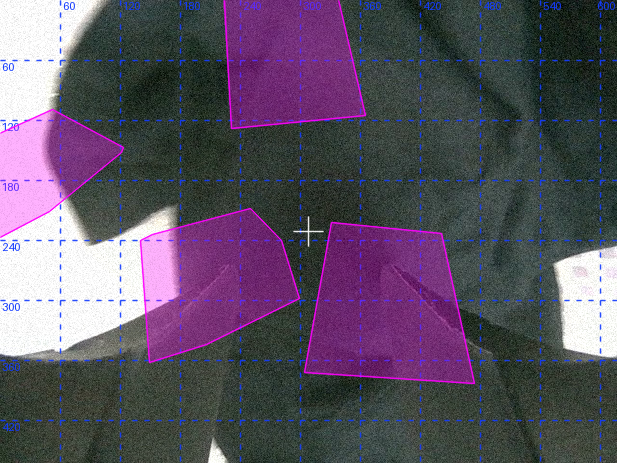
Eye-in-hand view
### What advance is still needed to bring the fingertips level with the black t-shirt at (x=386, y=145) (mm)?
24

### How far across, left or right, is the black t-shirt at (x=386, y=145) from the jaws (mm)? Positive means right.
27

